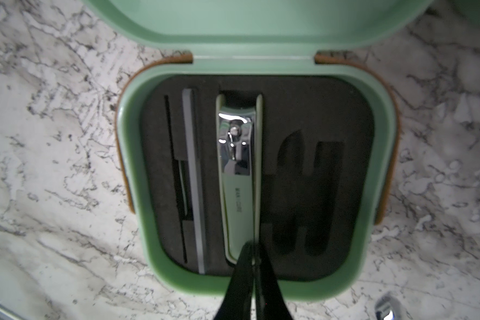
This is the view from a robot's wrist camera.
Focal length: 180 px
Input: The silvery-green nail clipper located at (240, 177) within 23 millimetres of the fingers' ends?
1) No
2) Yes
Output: 1
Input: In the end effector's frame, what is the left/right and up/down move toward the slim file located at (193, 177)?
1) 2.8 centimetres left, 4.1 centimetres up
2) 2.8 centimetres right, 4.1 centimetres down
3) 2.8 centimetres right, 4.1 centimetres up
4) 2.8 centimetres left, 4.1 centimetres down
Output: 1
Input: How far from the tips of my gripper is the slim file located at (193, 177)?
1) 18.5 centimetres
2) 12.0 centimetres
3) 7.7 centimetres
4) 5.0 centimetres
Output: 4
